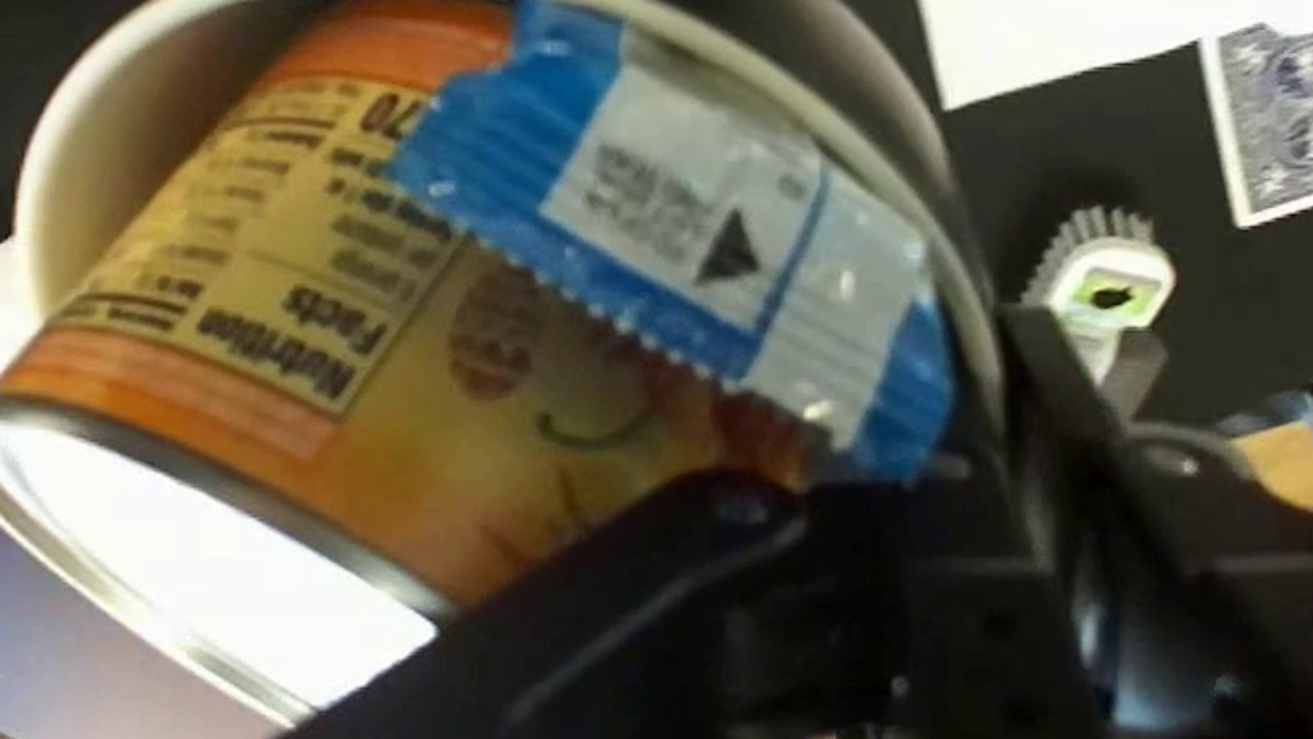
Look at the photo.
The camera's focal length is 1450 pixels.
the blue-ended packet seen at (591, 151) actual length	54 mm
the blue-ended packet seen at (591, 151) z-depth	131 mm
